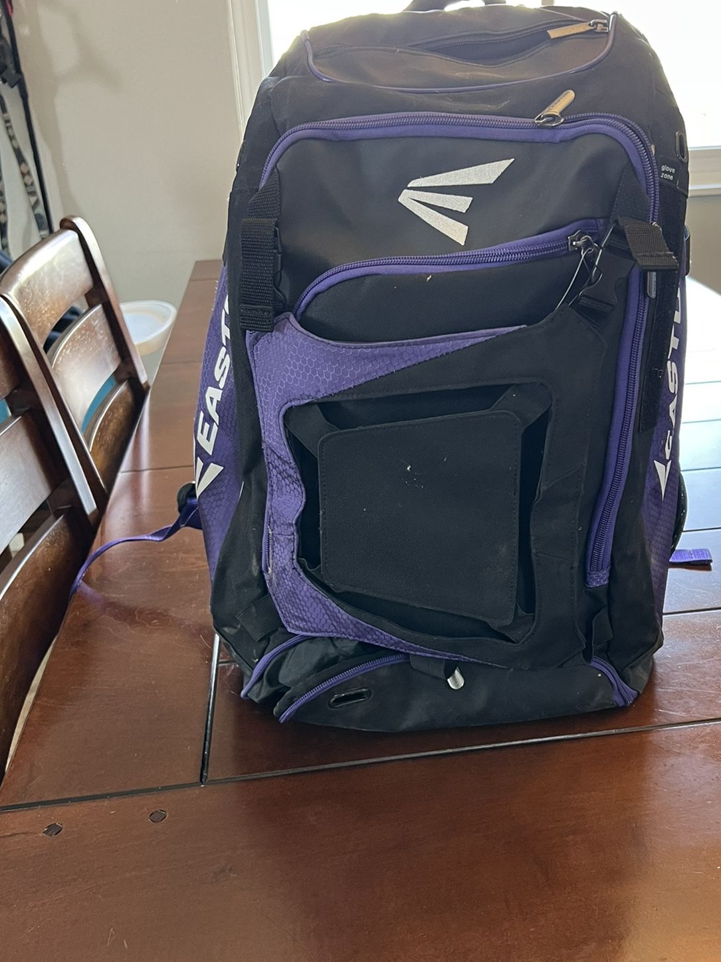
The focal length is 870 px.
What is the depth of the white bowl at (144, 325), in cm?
192.6
